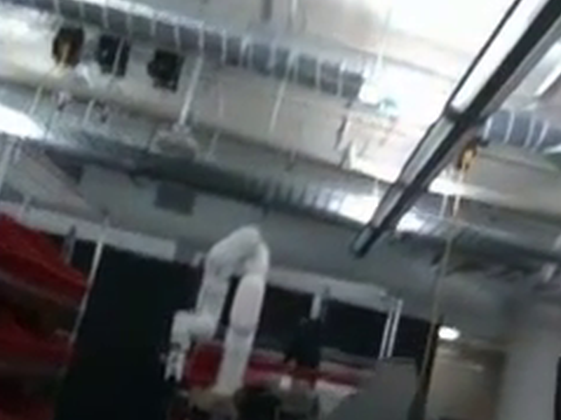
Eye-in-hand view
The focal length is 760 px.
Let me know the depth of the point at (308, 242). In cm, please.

499.3

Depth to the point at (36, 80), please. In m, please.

4.325

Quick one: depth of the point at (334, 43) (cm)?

365.8

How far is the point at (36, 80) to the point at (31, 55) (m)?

0.135

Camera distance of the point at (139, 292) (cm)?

393.7

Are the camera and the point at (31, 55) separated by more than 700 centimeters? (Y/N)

N

